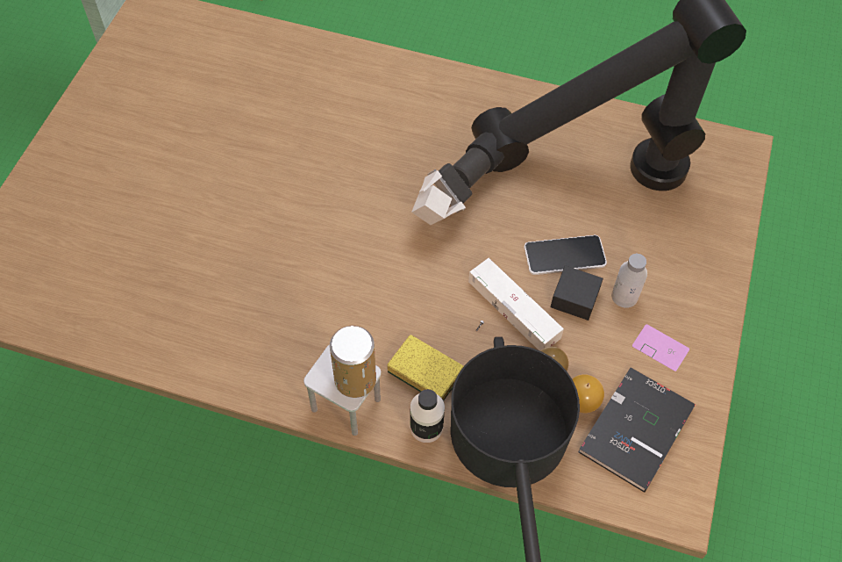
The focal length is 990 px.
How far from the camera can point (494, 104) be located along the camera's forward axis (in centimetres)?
200.5

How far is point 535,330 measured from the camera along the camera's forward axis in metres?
1.69

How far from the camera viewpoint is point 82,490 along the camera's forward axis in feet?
7.83

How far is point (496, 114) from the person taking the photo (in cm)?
187.4

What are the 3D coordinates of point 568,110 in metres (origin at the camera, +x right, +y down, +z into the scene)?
(0.264, -0.304, 1.760)

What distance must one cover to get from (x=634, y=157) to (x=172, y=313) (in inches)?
35.86

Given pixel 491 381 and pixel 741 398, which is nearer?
pixel 491 381

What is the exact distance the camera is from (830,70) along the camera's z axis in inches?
123.46

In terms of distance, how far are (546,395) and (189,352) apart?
617mm

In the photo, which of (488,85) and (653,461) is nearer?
(653,461)

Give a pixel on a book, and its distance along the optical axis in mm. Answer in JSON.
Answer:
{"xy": [637, 429], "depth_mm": 1619}

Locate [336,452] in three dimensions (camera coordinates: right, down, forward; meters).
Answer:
(-0.210, 0.425, 2.445)

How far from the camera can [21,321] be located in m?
1.73

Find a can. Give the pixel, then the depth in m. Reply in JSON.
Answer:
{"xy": [353, 361], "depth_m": 1.440}

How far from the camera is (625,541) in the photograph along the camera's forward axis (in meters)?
2.34

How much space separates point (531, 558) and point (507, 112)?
870mm

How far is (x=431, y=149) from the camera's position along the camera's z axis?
6.369ft

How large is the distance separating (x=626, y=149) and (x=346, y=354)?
0.81 metres

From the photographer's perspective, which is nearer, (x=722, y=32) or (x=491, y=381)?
(x=722, y=32)
